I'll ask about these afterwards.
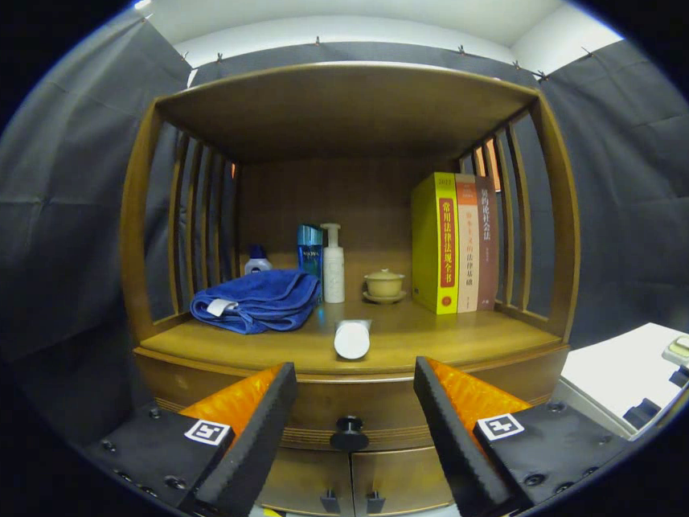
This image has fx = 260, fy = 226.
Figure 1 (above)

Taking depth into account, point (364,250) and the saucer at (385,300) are sixteen centimetres apart.
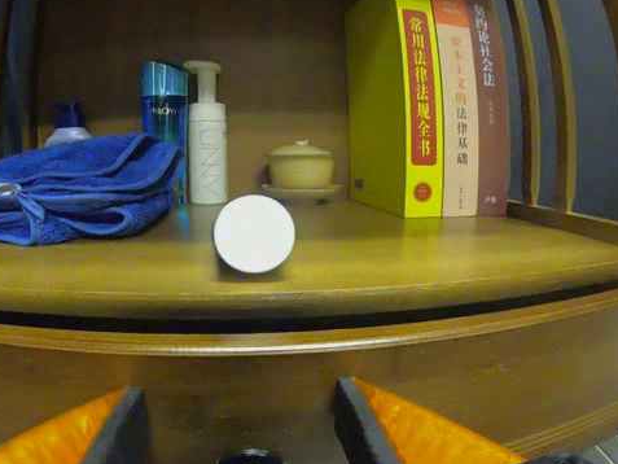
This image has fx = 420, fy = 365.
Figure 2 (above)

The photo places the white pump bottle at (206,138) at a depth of fifty-three centimetres.
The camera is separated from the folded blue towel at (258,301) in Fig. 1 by forty centimetres.
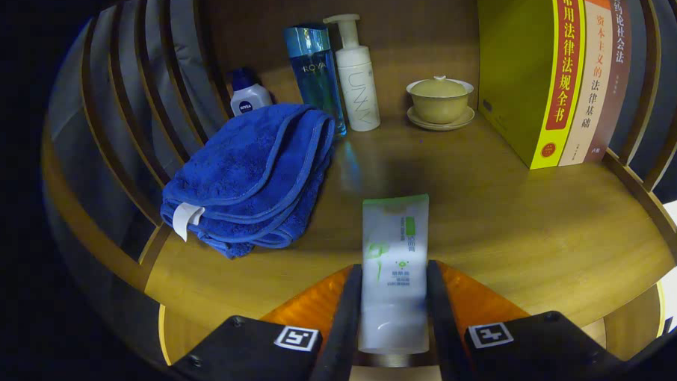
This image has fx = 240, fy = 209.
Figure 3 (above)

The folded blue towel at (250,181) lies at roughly twenty-three centimetres from the camera.
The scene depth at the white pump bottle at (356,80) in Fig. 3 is thirty-three centimetres.
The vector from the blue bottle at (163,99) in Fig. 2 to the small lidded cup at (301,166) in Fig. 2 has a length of twenty centimetres.
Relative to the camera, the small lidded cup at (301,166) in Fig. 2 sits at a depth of fifty-one centimetres.
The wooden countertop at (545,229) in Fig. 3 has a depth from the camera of sixteen centimetres.
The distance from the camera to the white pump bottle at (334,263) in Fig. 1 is sixty-three centimetres.
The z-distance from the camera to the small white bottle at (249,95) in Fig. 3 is thirty-six centimetres.
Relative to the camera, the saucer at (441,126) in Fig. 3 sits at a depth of thirty-one centimetres.
